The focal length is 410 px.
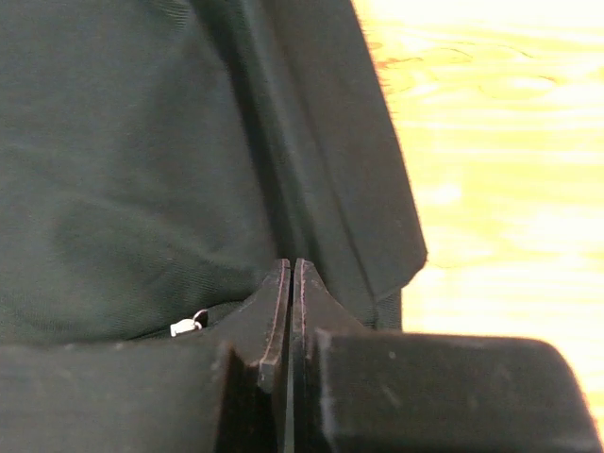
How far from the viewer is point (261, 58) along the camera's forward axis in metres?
0.216

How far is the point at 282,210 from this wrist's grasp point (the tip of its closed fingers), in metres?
0.080

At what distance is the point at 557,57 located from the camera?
0.804ft

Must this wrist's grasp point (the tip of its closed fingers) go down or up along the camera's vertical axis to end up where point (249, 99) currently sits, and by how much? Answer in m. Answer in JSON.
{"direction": "up", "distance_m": 0.088}

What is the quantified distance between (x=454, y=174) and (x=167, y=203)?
0.573 feet

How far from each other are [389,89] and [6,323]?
27.1cm

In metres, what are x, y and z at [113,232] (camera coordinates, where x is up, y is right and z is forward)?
(-0.004, -0.109, 0.230)

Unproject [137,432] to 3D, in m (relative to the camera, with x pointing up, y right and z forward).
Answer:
(-0.015, -0.012, 0.030)

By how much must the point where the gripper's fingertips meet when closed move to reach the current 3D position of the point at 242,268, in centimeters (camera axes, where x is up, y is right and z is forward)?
(-0.6, -2.4, 7.8)

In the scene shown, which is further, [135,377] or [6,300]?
[6,300]

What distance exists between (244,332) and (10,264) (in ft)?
0.712

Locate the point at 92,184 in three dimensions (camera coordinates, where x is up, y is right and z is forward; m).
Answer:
(0.024, -0.120, 0.229)

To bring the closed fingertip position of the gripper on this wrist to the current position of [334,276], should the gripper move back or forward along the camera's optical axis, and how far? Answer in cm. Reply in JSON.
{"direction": "forward", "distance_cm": 6.9}

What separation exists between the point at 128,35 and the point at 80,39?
0.030 metres

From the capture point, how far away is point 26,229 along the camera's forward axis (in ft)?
0.757

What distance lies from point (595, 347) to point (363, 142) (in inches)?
7.84

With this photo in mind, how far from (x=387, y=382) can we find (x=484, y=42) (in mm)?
268

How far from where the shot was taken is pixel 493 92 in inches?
9.78

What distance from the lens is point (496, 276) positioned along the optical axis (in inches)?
10.21

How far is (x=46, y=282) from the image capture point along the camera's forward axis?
230 mm

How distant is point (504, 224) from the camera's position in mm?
256

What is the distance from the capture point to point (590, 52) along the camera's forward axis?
24.4 centimetres

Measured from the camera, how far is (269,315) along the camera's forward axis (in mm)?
94

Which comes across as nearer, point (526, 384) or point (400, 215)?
point (526, 384)
